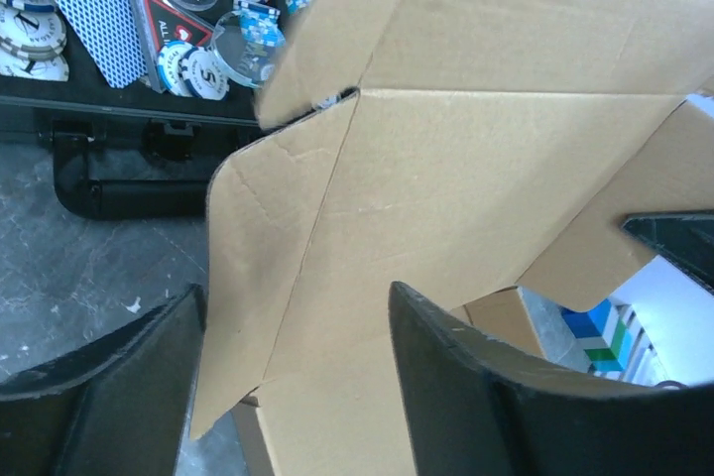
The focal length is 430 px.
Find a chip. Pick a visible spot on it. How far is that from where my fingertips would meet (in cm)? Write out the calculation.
Where the fingertips would meet: pixel (294, 293), depth ~ 14.9 cm
Chip: pixel (204, 78), depth ~ 29.2 cm
Ahead = object depth - fingertip depth = 29.2 - 14.9 = 14.3 cm
Right of the fingertips ~ -6.3 cm
Down from the fingertips ~ -12.8 cm
Straight-line distance = sqrt(ahead**2 + right**2 + down**2) = sqrt(14.3**2 + (-6.3)**2 + (-12.8)**2) = 20.2 cm
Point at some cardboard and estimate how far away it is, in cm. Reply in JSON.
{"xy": [440, 185], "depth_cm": 18.9}
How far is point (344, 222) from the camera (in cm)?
16.9
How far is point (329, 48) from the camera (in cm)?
10.7
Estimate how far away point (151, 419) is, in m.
0.095
